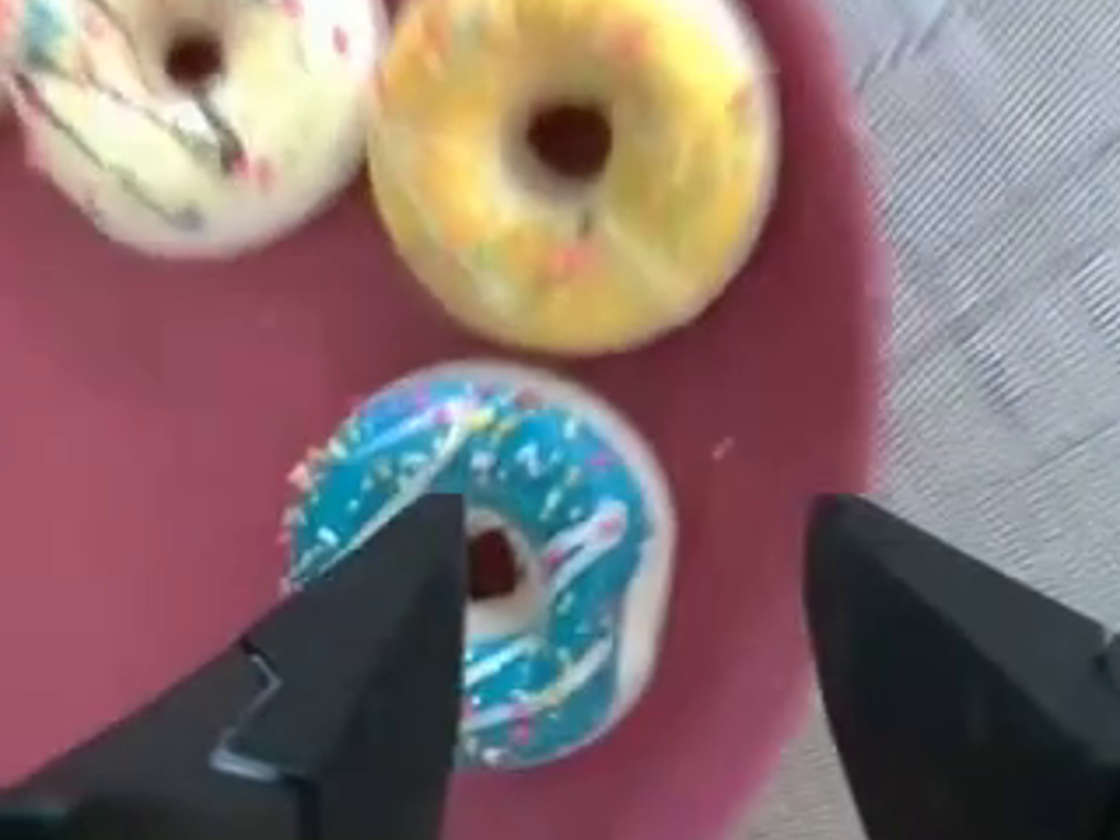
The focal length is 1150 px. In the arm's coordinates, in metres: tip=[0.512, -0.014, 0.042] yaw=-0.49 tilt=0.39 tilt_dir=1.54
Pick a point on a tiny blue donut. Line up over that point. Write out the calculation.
Tiny blue donut: pixel (481, 432)
Spot straight below the gripper: (685, 522)
Offset right in the image ≈ -0.023 m
Offset up in the image ≈ 0.011 m
Image right, in the arm's axes = (cos(yaw), sin(yaw)) = (cos(-0.49), sin(-0.49)) = (0.882, -0.471)
Image up, in the arm's axes = (-sin(yaw), cos(yaw)) = (0.471, 0.882)
Move = offset right × image right + offset up × image up = -0.023 × (0.882, -0.471) + 0.011 × (0.471, 0.882) = (-0.015, 0.021) m
Goal = tip + move = (0.512, -0.014) + (-0.015, 0.021) = (0.497, 0.007) m
Length of the move = √((-0.015)² + 0.021²) = 0.026 m
Lined up before the move (within 0.02 m)? 0.026 ≥ 0.02, so no
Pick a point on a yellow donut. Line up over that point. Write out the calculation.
Yellow donut: pixel (575, 12)
Spot straight below the gripper: (685, 522)
Offset right in the image ≈ -0.011 m
Offset up in the image ≈ 0.057 m
Image right, in the arm's axes = (cos(yaw), sin(yaw)) = (cos(-0.49), sin(-0.49)) = (0.882, -0.471)
Image up, in the arm's axes = (-sin(yaw), cos(yaw)) = (0.471, 0.882)
Move = offset right × image right + offset up × image up = -0.011 × (0.882, -0.471) + 0.057 × (0.471, 0.882) = (0.017, 0.055) m
Goal = tip + move = (0.512, -0.014) + (0.017, 0.055) = (0.529, 0.041) m
Length of the move = √(0.017² + 0.055²) = 0.058 m
Lined up before the move (within 0.02 m)? 0.058 ≥ 0.02, so no
